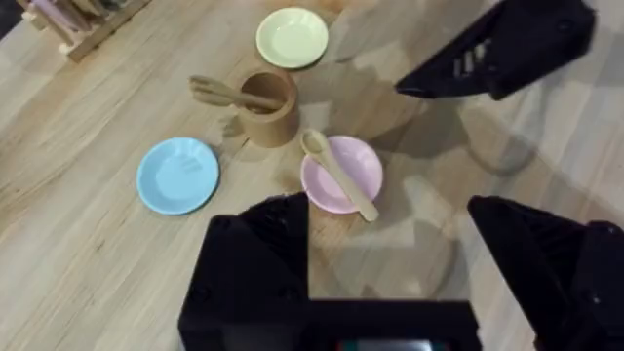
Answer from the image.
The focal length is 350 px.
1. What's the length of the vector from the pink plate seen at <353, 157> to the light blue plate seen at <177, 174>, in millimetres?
175 mm.
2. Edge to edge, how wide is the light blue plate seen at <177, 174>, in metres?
0.080 m.
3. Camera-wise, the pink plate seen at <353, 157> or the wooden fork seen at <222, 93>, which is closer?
The wooden fork.
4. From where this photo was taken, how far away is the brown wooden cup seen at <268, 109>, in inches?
13.6 in.
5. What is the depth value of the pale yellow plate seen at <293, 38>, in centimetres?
40.1 cm.
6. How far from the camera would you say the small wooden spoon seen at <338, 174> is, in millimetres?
341 mm.
